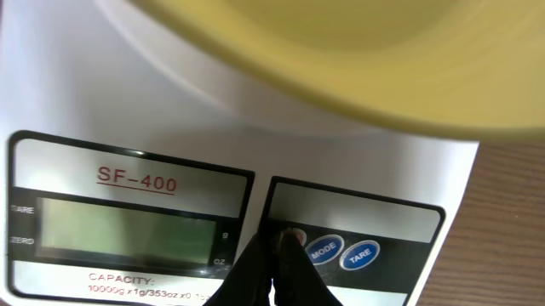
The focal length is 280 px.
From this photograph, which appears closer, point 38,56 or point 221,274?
point 38,56

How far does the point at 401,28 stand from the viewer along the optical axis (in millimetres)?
87

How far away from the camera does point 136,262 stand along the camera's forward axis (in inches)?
3.52

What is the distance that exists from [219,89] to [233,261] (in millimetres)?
57

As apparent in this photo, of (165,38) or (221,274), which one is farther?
(221,274)

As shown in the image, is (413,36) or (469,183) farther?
(469,183)

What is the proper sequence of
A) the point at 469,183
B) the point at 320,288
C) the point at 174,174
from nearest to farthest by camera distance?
the point at 320,288 < the point at 174,174 < the point at 469,183

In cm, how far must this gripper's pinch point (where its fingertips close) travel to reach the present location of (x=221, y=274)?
1.9

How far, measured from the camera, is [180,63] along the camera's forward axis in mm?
76

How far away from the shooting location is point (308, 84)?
8.1 centimetres

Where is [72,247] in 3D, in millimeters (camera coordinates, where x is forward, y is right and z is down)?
(85, -63, 30)

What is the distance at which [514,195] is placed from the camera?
0.430 feet

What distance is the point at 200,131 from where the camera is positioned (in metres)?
0.081

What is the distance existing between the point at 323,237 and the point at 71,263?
0.082 meters

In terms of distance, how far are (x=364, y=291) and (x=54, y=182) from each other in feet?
0.365

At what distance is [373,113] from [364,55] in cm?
1.8

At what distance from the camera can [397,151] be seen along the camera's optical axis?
92 millimetres

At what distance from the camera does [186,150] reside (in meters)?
0.082

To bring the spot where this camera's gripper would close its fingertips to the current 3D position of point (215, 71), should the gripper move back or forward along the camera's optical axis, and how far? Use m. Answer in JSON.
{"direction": "back", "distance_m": 0.018}

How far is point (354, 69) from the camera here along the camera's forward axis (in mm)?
84

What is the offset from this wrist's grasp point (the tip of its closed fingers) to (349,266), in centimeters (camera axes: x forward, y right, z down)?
(0.6, 2.9, 0.8)

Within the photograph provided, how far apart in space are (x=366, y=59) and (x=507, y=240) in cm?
12.3

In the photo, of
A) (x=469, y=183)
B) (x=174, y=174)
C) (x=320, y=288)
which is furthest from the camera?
(x=469, y=183)

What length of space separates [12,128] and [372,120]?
103 mm

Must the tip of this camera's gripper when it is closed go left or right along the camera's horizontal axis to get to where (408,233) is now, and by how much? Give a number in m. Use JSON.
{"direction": "right", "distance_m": 0.050}

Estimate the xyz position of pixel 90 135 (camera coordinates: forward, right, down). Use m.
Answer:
(0.077, -0.052, -0.005)

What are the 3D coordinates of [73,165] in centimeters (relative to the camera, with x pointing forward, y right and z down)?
(7.8, -5.7, 0.4)
